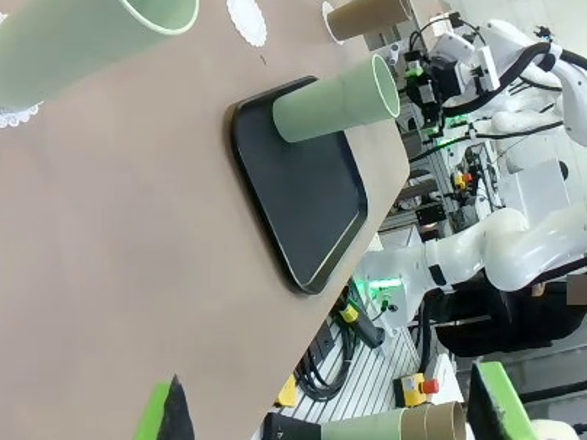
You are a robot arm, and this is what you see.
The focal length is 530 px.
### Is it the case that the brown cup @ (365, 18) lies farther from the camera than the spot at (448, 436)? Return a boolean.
True

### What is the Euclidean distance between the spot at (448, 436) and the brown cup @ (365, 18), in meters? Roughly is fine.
0.79 meters

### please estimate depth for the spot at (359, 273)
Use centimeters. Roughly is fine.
119 centimeters

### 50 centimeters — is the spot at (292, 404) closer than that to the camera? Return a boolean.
False

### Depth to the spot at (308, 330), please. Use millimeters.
671 millimeters

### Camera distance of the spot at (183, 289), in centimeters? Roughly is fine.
48 centimeters

